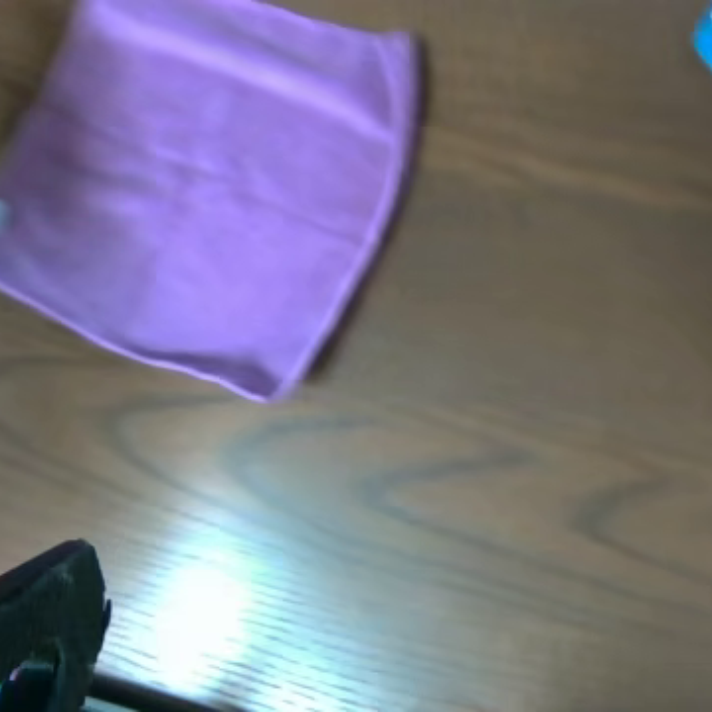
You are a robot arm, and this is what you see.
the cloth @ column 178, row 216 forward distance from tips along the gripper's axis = 39.0 centimetres
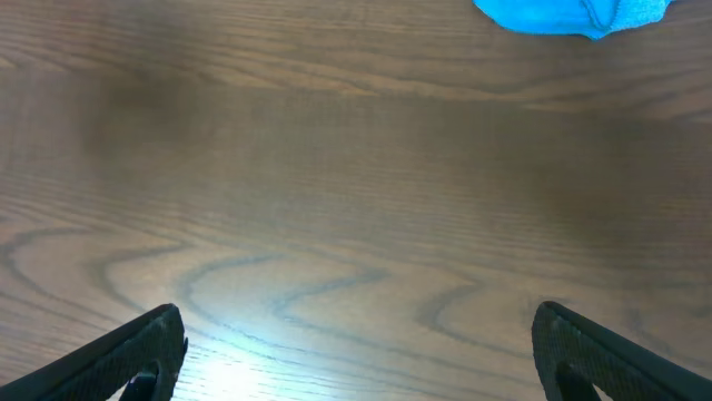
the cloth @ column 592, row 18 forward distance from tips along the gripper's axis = 31.9 centimetres
